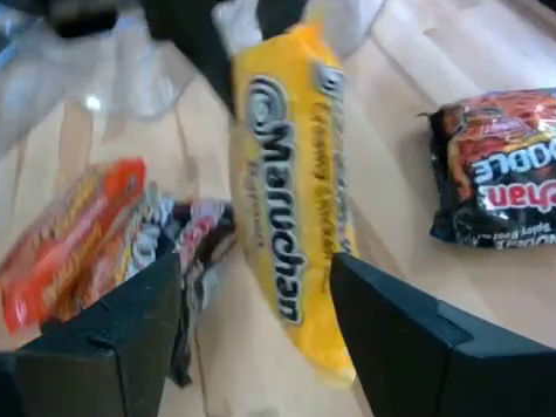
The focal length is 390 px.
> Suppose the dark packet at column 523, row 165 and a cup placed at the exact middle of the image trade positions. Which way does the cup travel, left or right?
Right
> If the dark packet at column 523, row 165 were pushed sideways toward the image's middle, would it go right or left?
Left
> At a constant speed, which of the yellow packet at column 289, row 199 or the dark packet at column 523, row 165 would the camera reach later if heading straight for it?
The dark packet
